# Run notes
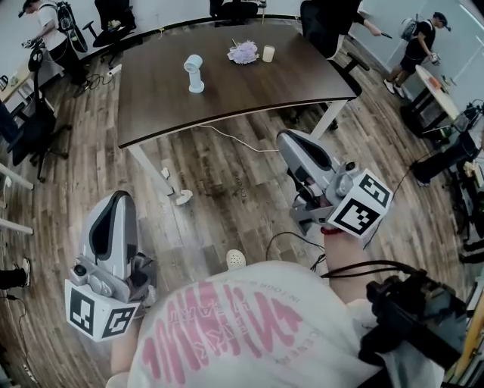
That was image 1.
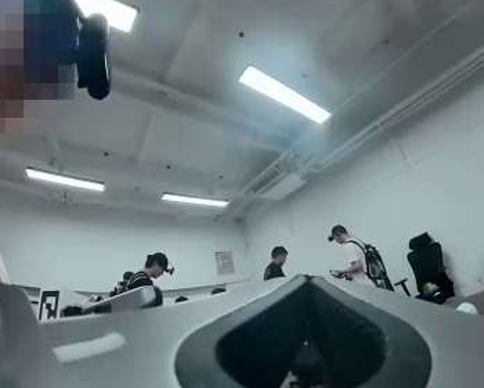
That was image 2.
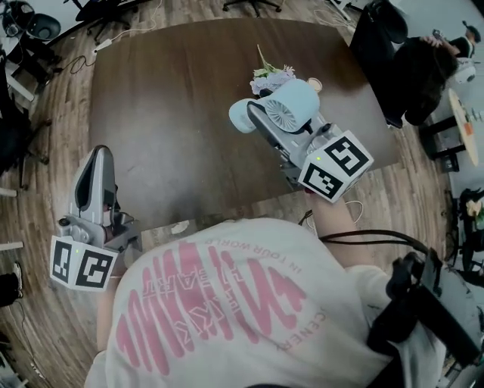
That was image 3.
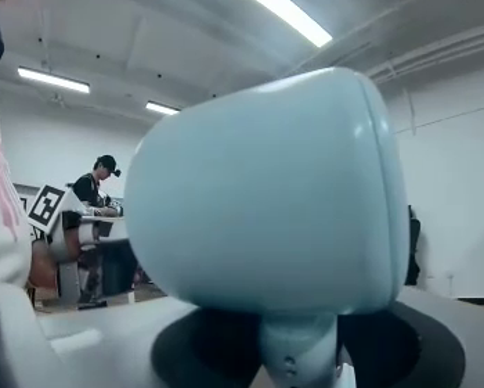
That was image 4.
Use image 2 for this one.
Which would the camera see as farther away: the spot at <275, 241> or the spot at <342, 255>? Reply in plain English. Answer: I think the spot at <275, 241>.
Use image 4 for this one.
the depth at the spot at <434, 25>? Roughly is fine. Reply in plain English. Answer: 1.4 m or so.
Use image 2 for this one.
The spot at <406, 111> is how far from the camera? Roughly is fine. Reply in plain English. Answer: I'd estimate 2.1 m.
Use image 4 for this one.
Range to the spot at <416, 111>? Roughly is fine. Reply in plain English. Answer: Maybe 1.8 m.
